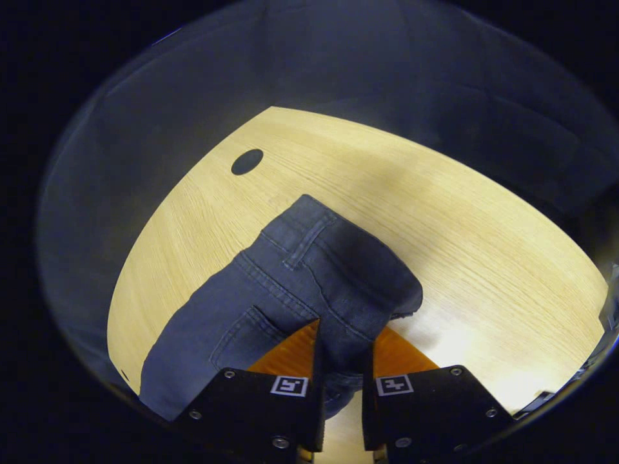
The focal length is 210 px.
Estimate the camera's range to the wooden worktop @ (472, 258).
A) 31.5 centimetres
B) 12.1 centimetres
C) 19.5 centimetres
B) 12.1 centimetres
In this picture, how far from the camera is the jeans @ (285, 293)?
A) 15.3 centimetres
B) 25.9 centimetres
A) 15.3 centimetres
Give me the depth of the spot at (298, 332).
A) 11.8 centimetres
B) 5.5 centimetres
A) 11.8 centimetres
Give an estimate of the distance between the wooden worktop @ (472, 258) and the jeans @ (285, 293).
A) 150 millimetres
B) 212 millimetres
A) 150 millimetres
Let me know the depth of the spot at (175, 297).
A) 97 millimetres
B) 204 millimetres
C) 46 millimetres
B) 204 millimetres
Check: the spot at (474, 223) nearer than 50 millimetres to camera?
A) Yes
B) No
B) No
